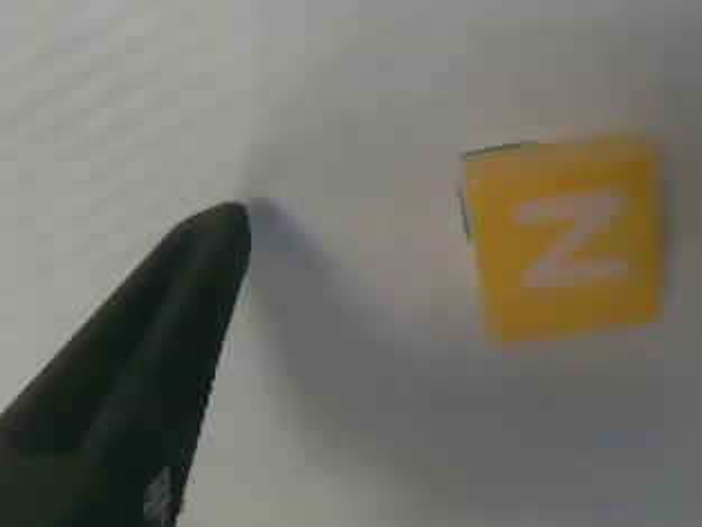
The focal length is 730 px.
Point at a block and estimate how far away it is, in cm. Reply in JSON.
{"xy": [559, 196], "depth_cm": 11.3}
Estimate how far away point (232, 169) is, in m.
0.126
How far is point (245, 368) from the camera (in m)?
0.141
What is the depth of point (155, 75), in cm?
12.0
